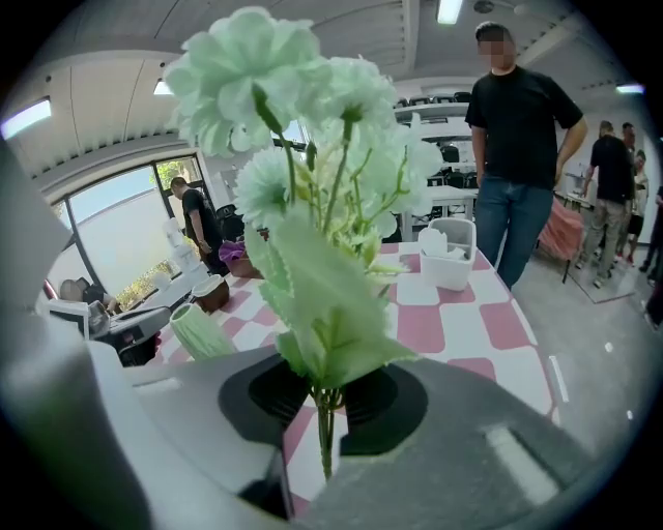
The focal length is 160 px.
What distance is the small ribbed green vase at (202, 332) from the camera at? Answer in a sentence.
Relative to the camera, the small ribbed green vase at (202, 332) sits at a depth of 14.2 cm.
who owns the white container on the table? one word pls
Unknown
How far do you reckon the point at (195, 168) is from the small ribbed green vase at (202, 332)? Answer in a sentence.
Taking depth into account, the point at (195, 168) and the small ribbed green vase at (202, 332) are 397.0 cm apart.
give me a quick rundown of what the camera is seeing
A gripper is holding a stem of pale green artificial-looking flowers over a table with a pink and white checked cloth. There are a few containers on the table, and several people are standing around the room behind it.
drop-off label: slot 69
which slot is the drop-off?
Slot 69
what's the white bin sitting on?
It's on the table with the checked cloth.
